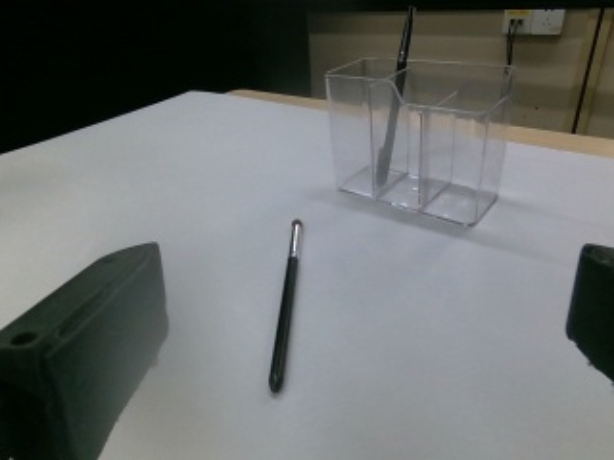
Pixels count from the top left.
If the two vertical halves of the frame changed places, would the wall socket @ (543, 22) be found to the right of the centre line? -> no
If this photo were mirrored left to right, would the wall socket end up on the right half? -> no
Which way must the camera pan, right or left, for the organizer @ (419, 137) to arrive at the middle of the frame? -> right
